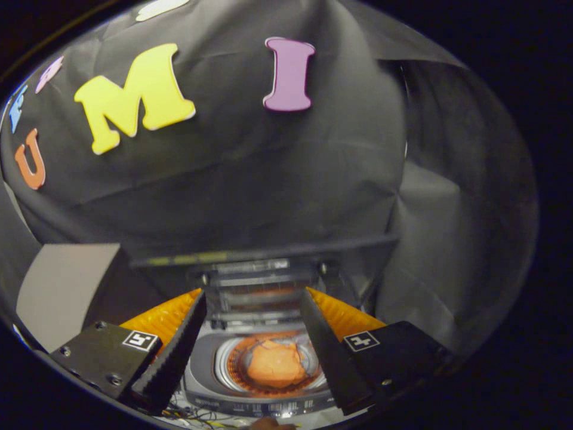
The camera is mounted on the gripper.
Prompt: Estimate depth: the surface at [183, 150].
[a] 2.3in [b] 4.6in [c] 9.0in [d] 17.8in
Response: d

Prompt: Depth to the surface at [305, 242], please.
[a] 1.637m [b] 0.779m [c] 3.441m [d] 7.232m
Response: b

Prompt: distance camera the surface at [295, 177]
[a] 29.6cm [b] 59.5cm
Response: b

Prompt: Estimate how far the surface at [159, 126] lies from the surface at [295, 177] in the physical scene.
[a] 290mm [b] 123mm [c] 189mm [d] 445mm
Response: d

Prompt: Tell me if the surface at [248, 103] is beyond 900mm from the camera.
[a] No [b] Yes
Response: a

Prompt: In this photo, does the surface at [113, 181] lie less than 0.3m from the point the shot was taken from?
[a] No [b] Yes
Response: a

